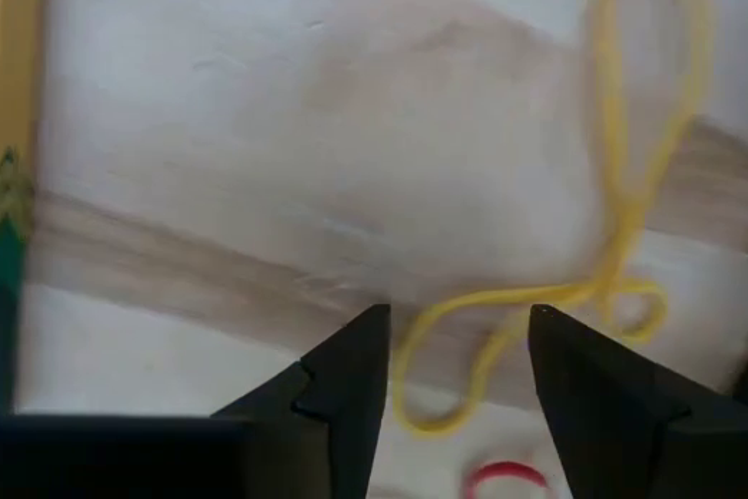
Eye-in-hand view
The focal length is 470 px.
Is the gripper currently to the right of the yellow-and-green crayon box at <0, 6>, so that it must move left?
yes
